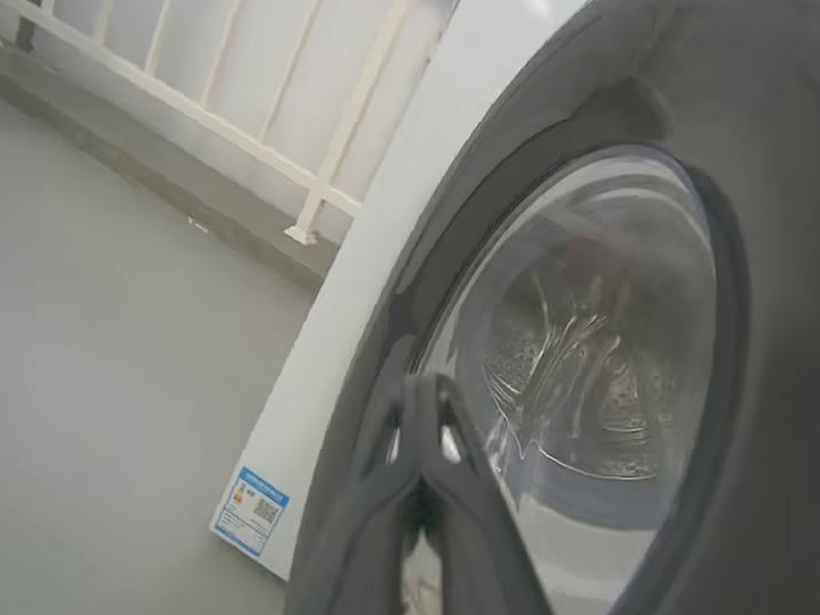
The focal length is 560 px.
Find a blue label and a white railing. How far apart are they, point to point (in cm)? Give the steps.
Blue label: at (249, 510), depth ≈ 62.6 cm
White railing: at (228, 42), depth ≈ 129.3 cm
Difference across the image ≈ 88.0 cm
Depth difference = 129.3 − 62.6 = 66.7 cm
Straight-line distance = √(difference across the image² + depth difference²) = √(88.0² + 66.7²) = 110.4 cm
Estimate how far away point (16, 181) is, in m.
1.16
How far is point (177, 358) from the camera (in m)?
0.93
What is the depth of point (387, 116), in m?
1.24
